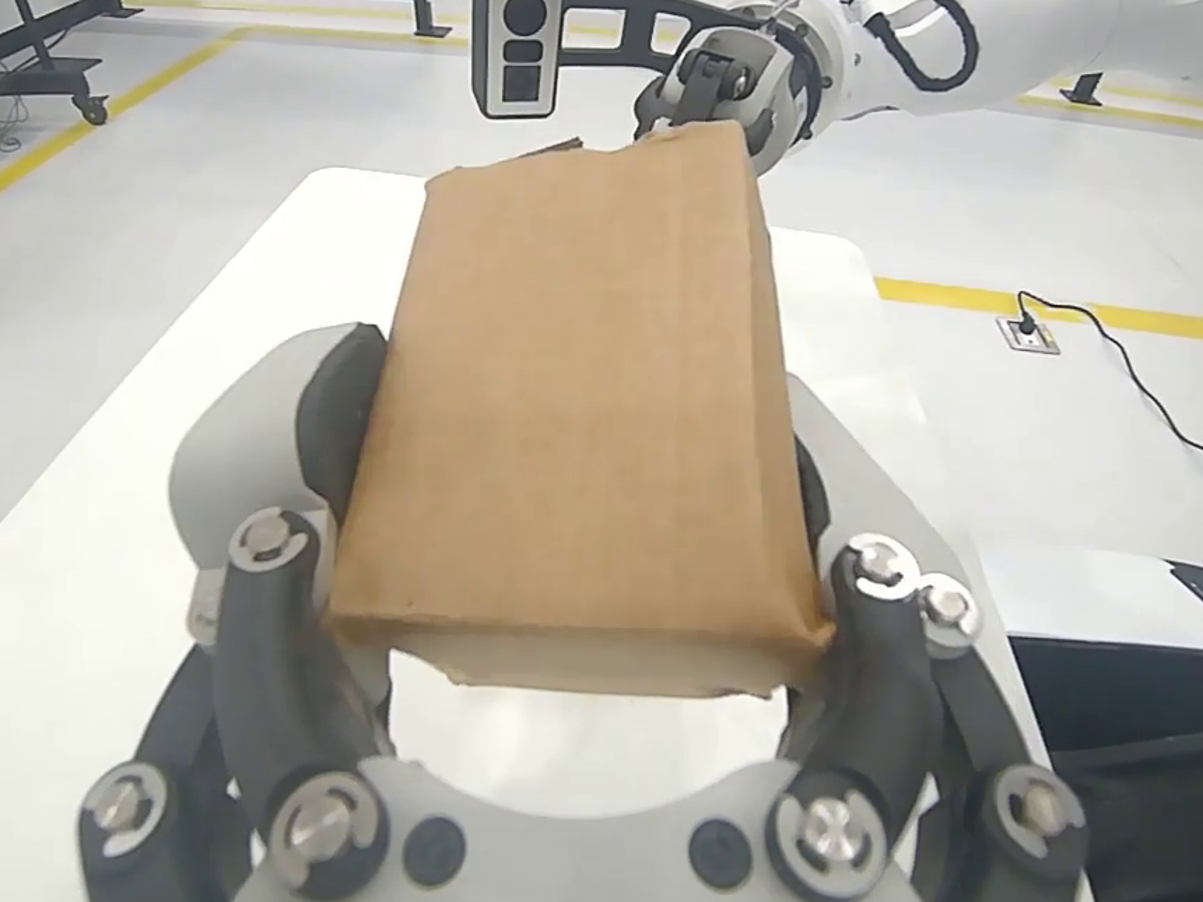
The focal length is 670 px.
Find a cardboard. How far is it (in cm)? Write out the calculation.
Location: (578, 484)
Edges: (358, 467), (788, 400)
Size in the image = sqrt((788 - 358)**2 + (467 - 400)**2) = 435 px
Actual size ~ 6.5 cm
Depth = focal length * actual size / size in the image = 670 * 6.5 / 435 = 10.0 cm
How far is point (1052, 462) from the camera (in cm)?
131.2
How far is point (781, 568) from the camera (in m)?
0.087
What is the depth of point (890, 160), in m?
2.277
